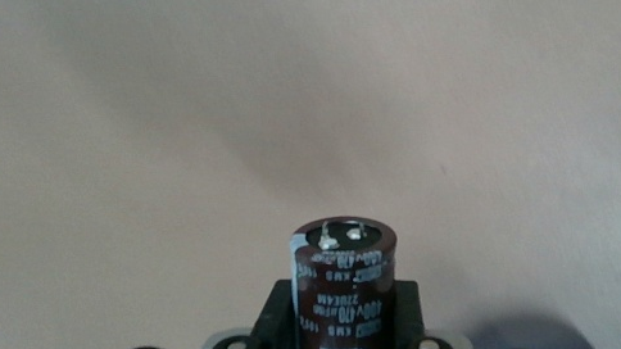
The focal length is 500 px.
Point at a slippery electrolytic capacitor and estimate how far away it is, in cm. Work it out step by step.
Pixel: (345, 321)
Endpoints: (295, 312), (394, 312)
Apparent span = 394 - 295 = 99 px
True span ≈ 2.7 cm
Depth = focal length · true span / apparent span = 500 · 2.7 / 99 = 13.6 cm
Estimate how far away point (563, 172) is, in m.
0.23
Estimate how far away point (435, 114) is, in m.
0.23
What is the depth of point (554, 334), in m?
0.24
